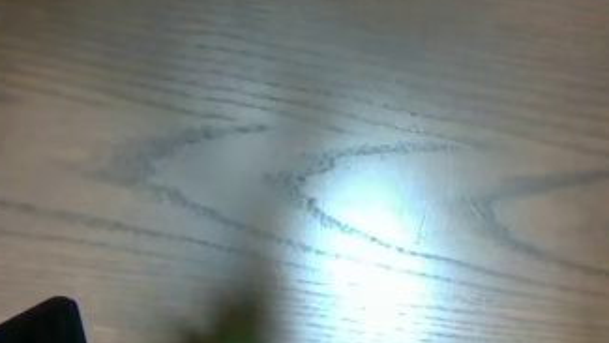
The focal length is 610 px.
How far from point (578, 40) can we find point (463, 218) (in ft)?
0.40

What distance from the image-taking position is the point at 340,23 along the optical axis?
0.32 meters

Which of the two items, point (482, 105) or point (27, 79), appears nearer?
point (482, 105)

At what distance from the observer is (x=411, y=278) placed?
0.38 m

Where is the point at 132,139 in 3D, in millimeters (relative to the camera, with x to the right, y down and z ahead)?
(-97, -19, 359)

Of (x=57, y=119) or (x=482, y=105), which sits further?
(x=57, y=119)

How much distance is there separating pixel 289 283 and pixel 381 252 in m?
0.06

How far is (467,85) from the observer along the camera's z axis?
1.065ft

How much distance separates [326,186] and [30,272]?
19.5 cm

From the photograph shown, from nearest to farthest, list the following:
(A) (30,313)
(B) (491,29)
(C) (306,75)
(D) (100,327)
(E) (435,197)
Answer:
(A) (30,313), (B) (491,29), (C) (306,75), (E) (435,197), (D) (100,327)

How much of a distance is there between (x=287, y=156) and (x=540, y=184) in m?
0.15

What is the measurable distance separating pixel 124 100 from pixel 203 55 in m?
0.05

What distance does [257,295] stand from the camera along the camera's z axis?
0.39 meters

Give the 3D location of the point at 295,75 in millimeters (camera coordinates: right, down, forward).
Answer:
(-4, -53, 333)

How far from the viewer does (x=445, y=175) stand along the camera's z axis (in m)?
0.35

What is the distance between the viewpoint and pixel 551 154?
1.101ft

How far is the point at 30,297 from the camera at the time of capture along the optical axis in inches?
16.19

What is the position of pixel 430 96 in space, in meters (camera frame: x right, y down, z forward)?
(0.070, -0.042, 0.330)

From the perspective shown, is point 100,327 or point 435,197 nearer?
point 435,197

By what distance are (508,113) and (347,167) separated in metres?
0.10

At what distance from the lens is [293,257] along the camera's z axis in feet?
1.25

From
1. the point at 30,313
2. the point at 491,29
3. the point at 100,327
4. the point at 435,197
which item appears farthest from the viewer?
the point at 100,327

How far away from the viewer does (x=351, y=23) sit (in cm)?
31.7
